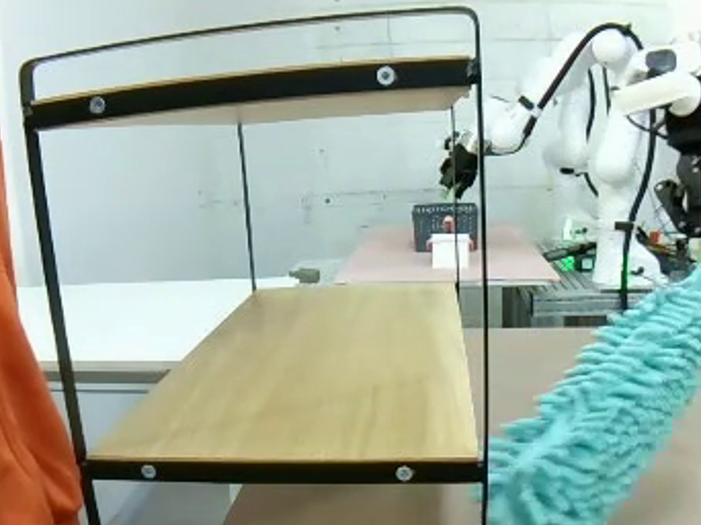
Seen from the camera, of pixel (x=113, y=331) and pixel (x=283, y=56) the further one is pixel (x=283, y=56).
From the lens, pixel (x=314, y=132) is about 359cm away.
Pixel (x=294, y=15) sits 342cm from the camera.
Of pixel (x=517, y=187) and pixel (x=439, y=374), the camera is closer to pixel (x=439, y=374).
